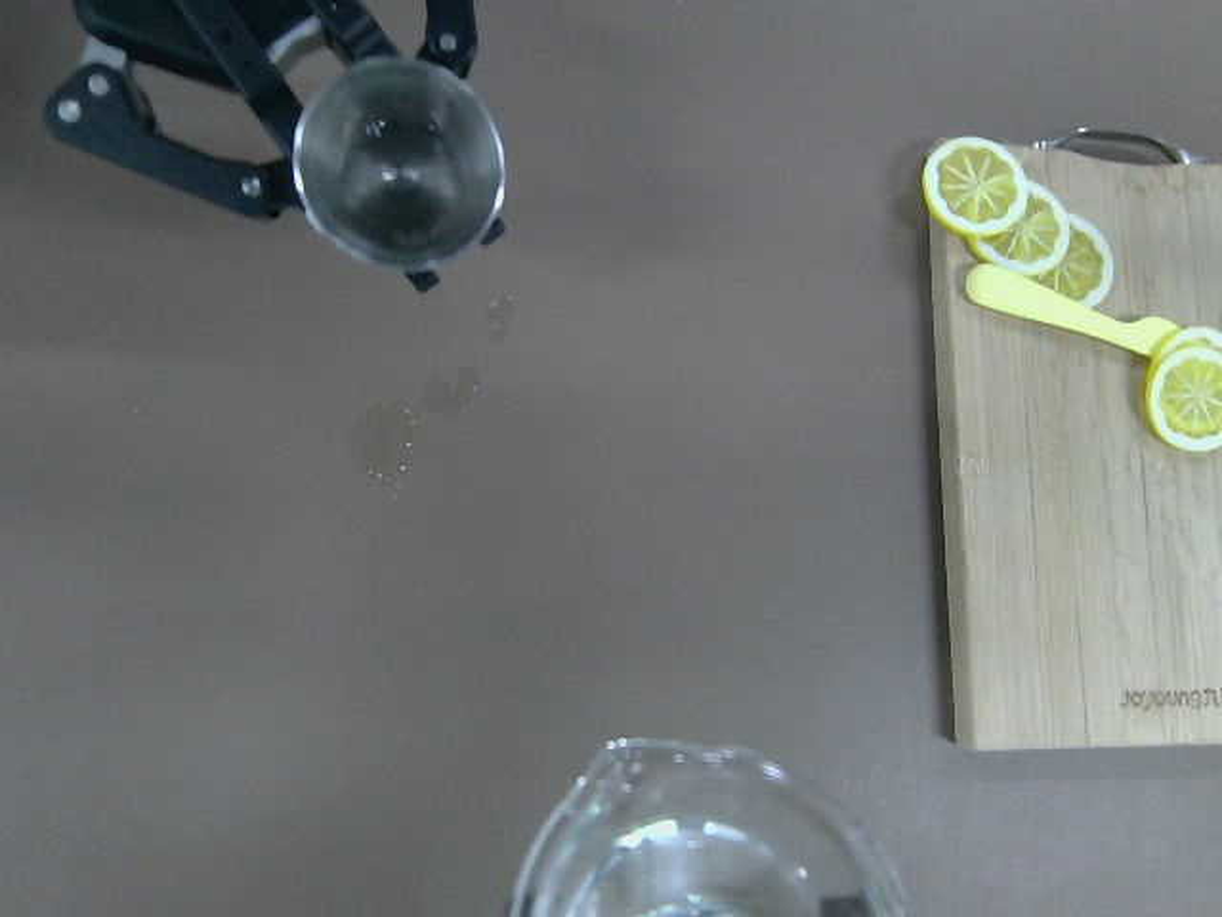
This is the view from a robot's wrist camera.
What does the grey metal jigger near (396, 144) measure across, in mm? 48 mm
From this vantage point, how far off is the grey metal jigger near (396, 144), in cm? 22.2 cm
